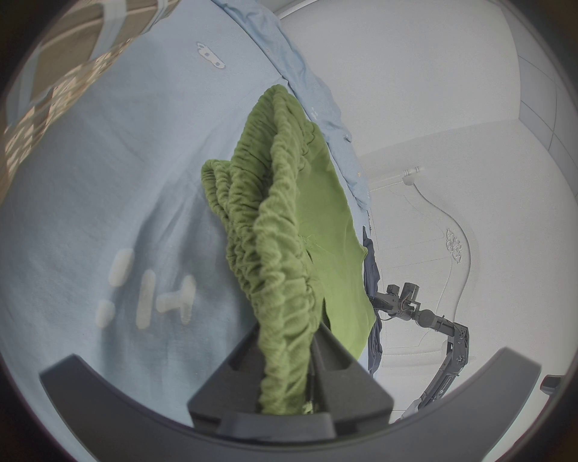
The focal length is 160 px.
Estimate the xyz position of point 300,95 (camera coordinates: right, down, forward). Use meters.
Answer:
(0.032, -0.386, 0.355)

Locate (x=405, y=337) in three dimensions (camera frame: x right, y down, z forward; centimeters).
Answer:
(67.4, 61.3, 65.5)

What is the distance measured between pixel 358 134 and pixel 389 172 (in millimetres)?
520

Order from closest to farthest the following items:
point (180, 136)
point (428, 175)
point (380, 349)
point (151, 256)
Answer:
point (151, 256) → point (180, 136) → point (380, 349) → point (428, 175)

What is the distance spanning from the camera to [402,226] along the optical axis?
3.146 feet

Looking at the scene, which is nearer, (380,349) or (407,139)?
(380,349)

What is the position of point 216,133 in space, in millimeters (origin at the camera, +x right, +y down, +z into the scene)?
(-59, -81, 108)

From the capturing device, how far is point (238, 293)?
0.100 metres

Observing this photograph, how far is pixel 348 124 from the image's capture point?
128.3cm

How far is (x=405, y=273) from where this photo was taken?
0.825 m

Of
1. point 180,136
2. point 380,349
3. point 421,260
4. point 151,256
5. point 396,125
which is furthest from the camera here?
point 396,125

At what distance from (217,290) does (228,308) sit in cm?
1.4

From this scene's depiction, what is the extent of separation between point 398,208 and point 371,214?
0.721 feet

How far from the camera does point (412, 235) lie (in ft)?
2.909

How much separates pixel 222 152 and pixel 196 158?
0.028 meters

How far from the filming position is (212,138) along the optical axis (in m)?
0.105

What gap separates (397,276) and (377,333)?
17.44 inches

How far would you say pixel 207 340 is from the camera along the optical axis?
0.239 feet

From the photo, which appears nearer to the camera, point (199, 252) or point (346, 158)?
point (199, 252)

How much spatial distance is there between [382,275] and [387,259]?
0.376 feet

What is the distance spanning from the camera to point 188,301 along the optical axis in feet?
0.232

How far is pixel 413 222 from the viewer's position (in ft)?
3.011
